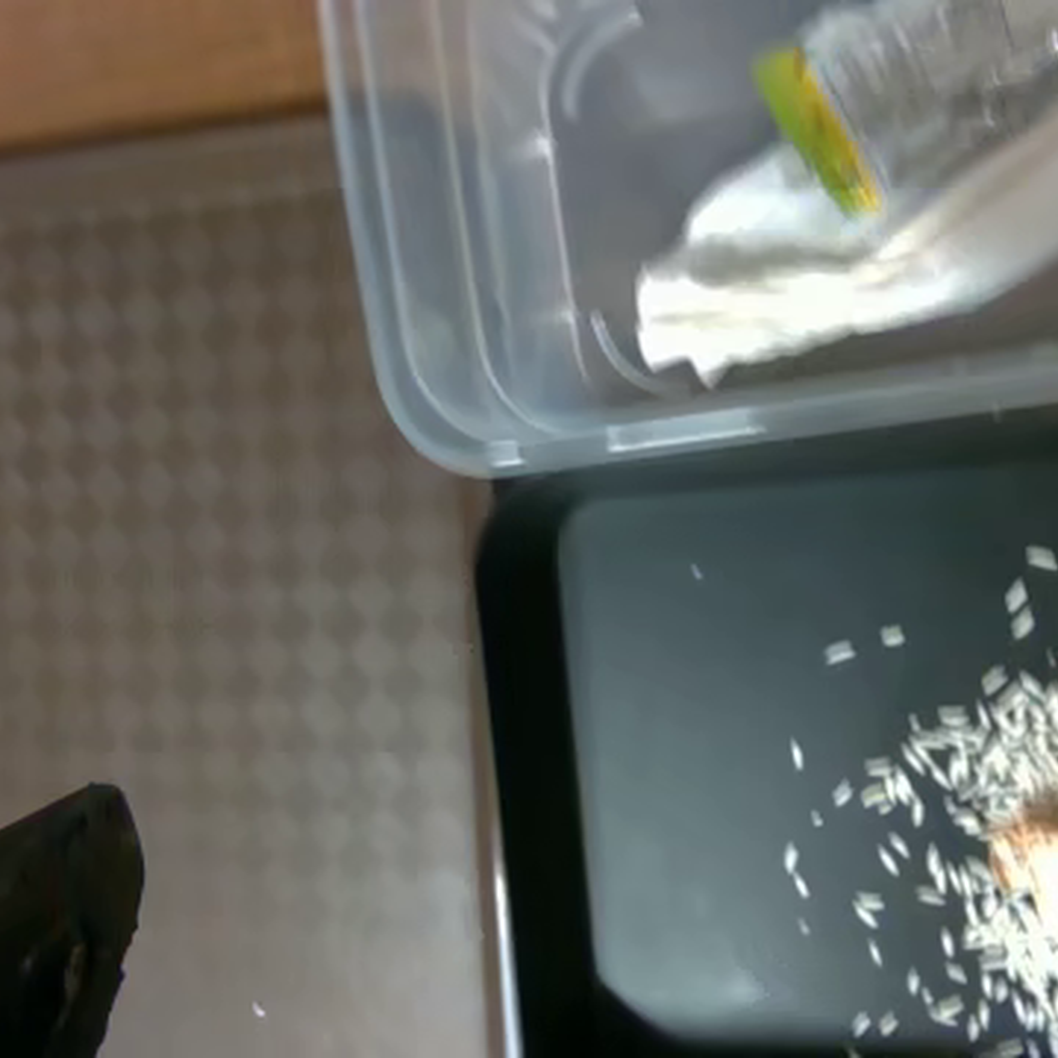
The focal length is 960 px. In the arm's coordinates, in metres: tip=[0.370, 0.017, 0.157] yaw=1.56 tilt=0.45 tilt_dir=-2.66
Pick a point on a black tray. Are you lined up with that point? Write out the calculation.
Black tray: at (680, 574)
Where the gripper would land: (736, 635)
Error right in the picture ≈ -0.015 m
Error up in the picture ≈ 0.016 m
Picture right, in the arm's axes = (cos(yaw), sin(yaw)) = (cos(1.56), sin(1.56)) = (0.011, 1.000)
Picture up, in the arm's axes = (-sin(yaw), cos(yaw)) = (-1.000, 0.011)
Move = error right · picture right + error up · picture up = -0.015 · (0.011, 1.000) + 0.016 · (-1.000, 0.011) = (-0.016, -0.015) m
Target = tip + move = (0.370, 0.017) + (-0.016, -0.015) = (0.354, 0.002) m
Length of the move = √((-0.016)² + (-0.015)²) = 0.022 m
Lined up (within 0.02 m)? 0.022 ≥ 0.02, so no
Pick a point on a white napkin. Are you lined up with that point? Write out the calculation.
White napkin: at (786, 277)
Where the gripper would land: (736, 635)
Error right in the picture ≈ 0.012 m
Error up in the picture ≈ 0.089 m
Picture right, in the arm's axes = (cos(yaw), sin(yaw)) = (cos(1.56), sin(1.56)) = (0.011, 1.000)
Picture up, in the arm's axes = (-sin(yaw), cos(yaw)) = (-1.000, 0.011)
Move = error right · picture right + error up · picture up = 0.012 · (0.011, 1.000) + 0.089 · (-1.000, 0.011) = (-0.089, 0.013) m
Target = tip + move = (0.370, 0.017) + (-0.089, 0.013) = (0.281, 0.030) m
Length of the move = √((-0.089)² + 0.013²) = 0.090 m
Lined up (within 0.02 m)? 0.090 ≥ 0.02, so no
